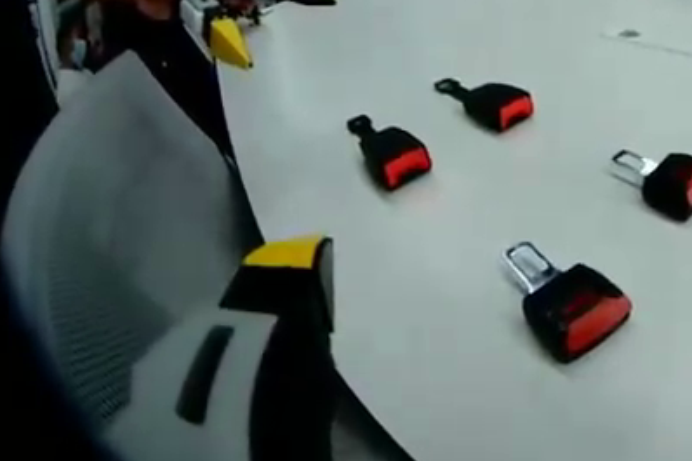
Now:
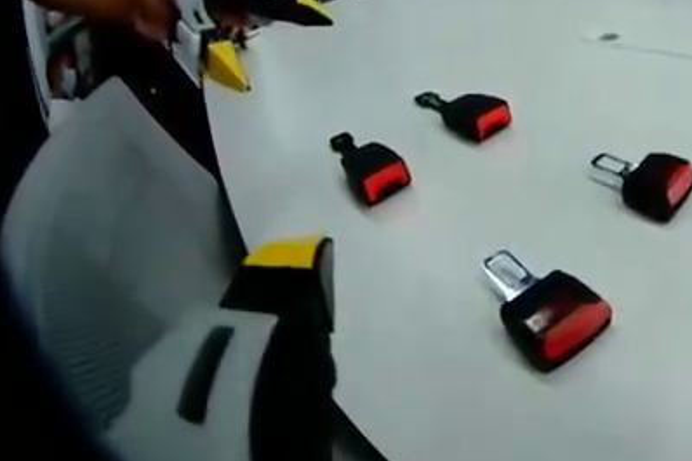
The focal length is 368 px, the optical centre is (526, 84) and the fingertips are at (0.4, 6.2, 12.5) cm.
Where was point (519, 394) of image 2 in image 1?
[535, 387]
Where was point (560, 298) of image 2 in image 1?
[583, 291]
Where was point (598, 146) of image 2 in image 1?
[619, 143]
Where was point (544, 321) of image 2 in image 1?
[566, 314]
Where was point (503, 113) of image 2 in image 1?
[525, 105]
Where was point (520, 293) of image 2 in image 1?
[542, 285]
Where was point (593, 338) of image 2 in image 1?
[613, 332]
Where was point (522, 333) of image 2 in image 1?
[543, 325]
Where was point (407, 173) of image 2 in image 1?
[428, 159]
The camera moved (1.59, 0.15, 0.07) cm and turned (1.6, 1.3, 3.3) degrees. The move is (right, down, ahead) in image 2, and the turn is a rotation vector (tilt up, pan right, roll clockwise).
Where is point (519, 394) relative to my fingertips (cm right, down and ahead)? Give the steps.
In image 1: (535, 387)
Lens distortion: too large to triangulate
Depth ≈ 14.3 cm
Right of the camera ≈ -0.4 cm
Down from the camera ≈ 16.4 cm
Offset = (right, down, depth) - fingertips = (-0.4, 16.4, 14.3) - (0.4, 6.2, 12.5) = (-0.8, 10.2, 1.8) cm
Between the fingers? no
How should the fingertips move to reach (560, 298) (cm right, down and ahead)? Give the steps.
In image 1: (583, 291)
Lens distortion: too large to triangulate
Depth ≈ 17.5 cm
Right of the camera ≈ 1.9 cm
Down from the camera ≈ 11.6 cm
Offset = (right, down, depth) - fingertips = (1.9, 11.6, 17.5) - (0.4, 6.2, 12.5) = (1.5, 5.4, 5.0) cm
Between the fingers? no
